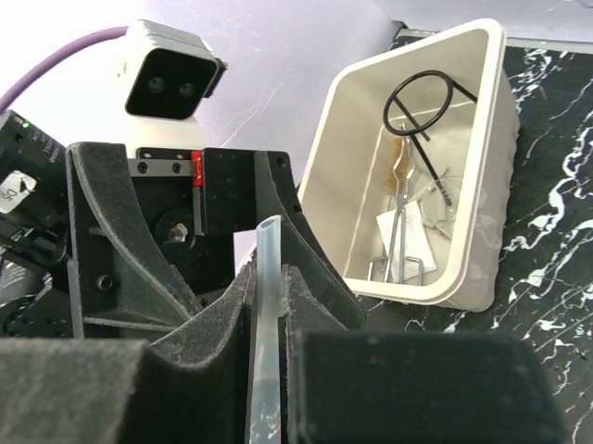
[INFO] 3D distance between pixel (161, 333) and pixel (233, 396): 10 cm
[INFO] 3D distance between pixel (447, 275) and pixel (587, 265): 17 cm
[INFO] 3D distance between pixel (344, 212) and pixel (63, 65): 43 cm
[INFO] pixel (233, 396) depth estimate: 7 cm
